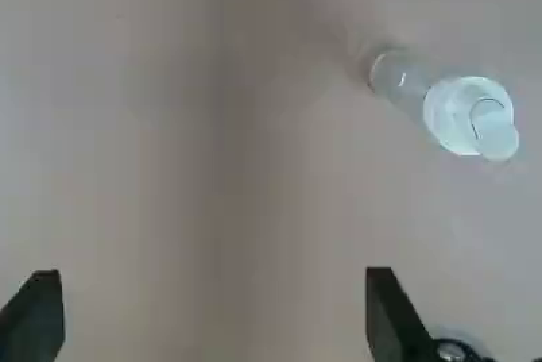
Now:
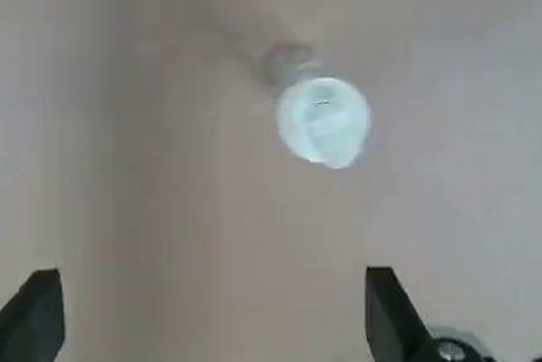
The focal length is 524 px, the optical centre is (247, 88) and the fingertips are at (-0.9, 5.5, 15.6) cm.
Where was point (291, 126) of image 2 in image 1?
[444, 122]
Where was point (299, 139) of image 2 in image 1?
[452, 134]
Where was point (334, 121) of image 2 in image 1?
[494, 117]
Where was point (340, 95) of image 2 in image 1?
[494, 93]
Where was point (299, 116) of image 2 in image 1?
[451, 113]
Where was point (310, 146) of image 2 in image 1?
[465, 140]
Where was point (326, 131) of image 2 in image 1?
[490, 126]
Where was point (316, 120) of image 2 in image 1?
[479, 116]
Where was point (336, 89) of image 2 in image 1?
[487, 88]
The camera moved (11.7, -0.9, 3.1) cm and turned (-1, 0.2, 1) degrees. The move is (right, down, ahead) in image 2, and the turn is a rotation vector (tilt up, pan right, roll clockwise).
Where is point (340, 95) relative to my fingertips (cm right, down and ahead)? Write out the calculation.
In image 1: (494, 93)
Lens distortion: small
With the camera's turn undone = (494, 93) rotated by (1, -0.2, -1) degrees = (492, 80)
Disparity in x = 492 - 340 = 152 px
Pixels from centre = 492 - 247 = 245 px
Depth = (focal length * move right - pixels from centre * move ahead) / disparity = (524 * 11.7 - 245 * 3.1) / 152 = (6130.8 - 759.5) / 152 = 5371.3 / 152 = 35.3 cm
Right of the camera = (x - centre x) * depth / focal length = (340 - 247) * 35.3 / 524 = 6.3 cm
Down from the camera = (y - centre y) * depth / focal length = (95 - 88) * 35.3 / 524 = 0.5 cm
From the fingertips = (right, down, depth) - fingertips = (6.3, 0.5, 35.3) - (-0.9, 5.5, 15.6) = (7.2, -5.0, 19.7) cm
If I closed now, would that point be between the fingertips? no
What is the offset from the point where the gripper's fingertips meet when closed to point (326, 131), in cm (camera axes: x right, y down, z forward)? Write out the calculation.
In image 1: (490, 126)
Lens distortion: small
With the camera's turn undone = (490, 126) rotated by (1, -0.2, -1) degrees = (488, 113)
Disparity in x = 488 - 326 = 162 px
Pixels from centre = 488 - 247 = 241 px
Depth = (focal length * move right - pixels from centre * move ahead) / disparity = (524 * 11.7 - 241 * 3.1) / 162 = (6130.8 - 747.1) / 162 = 5383.7 / 162 = 33.2 cm
Right of the camera = (x - centre x) * depth / focal length = (326 - 247) * 33.2 / 524 = 5.0 cm
Down from the camera = (y - centre y) * depth / focal length = (131 - 88) * 33.2 / 524 = 2.7 cm
From the fingertips = (right, down, depth) - fingertips = (5.0, 2.7, 33.2) - (-0.9, 5.5, 15.6) = (5.9, -2.8, 17.6) cm
If I closed now, would that point be between the fingertips? no
